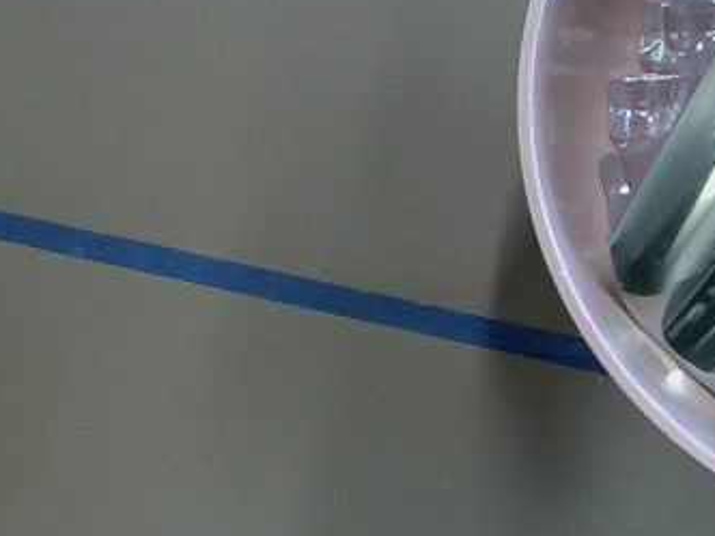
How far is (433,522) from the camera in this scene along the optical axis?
325mm

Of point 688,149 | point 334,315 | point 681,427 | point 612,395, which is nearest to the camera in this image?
point 681,427

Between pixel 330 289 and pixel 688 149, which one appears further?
pixel 330 289

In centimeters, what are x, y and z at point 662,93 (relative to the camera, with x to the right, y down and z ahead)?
(8.8, -5.1, 28.0)

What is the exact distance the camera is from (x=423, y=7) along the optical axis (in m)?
0.329

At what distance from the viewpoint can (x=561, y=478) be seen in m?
0.316

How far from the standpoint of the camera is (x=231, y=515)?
34.1cm

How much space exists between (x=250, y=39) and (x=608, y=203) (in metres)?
0.142

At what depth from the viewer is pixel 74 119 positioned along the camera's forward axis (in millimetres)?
356

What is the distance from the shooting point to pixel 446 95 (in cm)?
32.6

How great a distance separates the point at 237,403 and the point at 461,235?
94 mm

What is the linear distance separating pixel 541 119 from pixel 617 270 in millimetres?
45

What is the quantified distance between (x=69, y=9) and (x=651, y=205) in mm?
217

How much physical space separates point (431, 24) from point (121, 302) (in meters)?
0.141

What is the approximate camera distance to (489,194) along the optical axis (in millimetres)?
323

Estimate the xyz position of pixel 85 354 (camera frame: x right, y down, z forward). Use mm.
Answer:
(-92, 29, 354)

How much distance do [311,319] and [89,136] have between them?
100 mm

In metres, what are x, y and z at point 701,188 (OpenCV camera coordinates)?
(0.087, -0.020, 0.243)

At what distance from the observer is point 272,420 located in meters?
0.338

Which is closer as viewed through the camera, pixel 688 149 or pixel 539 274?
pixel 688 149

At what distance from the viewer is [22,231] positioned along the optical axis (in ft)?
1.179

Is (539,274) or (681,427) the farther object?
(539,274)

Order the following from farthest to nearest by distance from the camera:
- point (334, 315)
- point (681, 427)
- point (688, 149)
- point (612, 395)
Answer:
point (334, 315) > point (612, 395) > point (688, 149) > point (681, 427)
